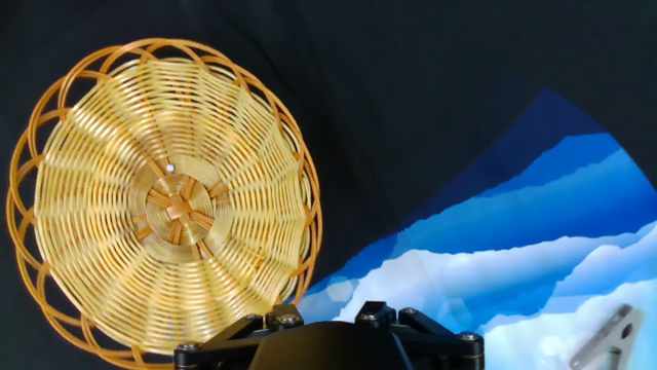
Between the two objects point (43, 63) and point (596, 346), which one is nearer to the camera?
point (596, 346)

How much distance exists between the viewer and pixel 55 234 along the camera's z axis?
33.1 cm

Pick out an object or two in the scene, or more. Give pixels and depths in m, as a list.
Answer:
- dish (168, 206): 0.337 m
- black cloth (431, 93): 0.319 m

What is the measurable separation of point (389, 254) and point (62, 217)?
9.23 inches

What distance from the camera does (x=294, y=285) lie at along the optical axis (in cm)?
29.8

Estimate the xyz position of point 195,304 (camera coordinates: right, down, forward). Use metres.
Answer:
(-0.098, 0.080, 0.331)

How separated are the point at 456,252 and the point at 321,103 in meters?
0.140

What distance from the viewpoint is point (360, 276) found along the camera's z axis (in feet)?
1.083

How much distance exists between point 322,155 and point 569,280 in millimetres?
187

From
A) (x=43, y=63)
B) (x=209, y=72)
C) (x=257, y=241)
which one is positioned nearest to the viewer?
(x=209, y=72)

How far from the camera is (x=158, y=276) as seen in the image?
0.337 m

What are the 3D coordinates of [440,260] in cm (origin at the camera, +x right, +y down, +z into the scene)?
(7.5, 4.8, 32.2)

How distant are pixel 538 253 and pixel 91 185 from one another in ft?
1.041

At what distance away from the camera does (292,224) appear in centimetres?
30.7

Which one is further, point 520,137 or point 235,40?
point 235,40

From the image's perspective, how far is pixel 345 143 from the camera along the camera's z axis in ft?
1.075

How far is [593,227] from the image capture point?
309mm

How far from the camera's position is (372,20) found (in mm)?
322
